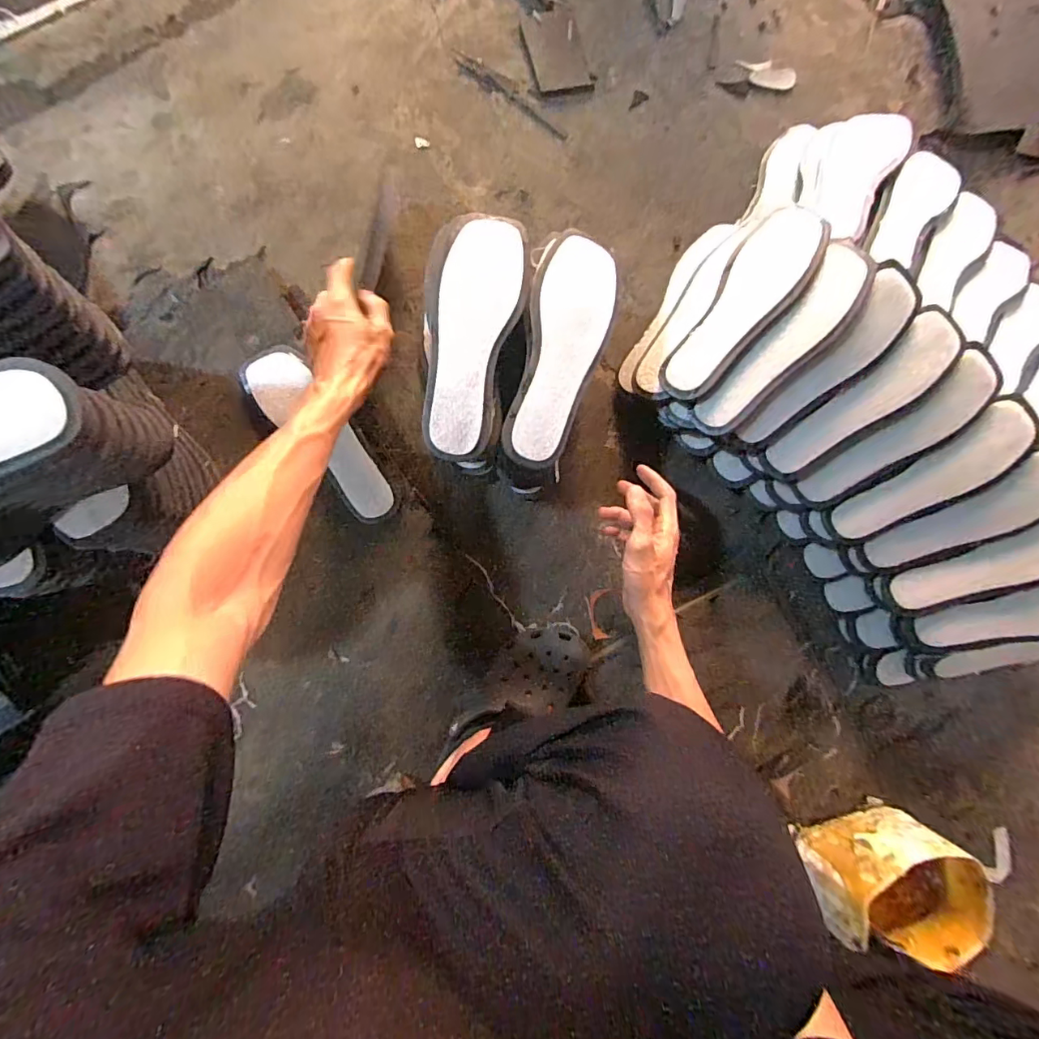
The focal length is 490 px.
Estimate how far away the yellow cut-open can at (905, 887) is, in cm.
67.7
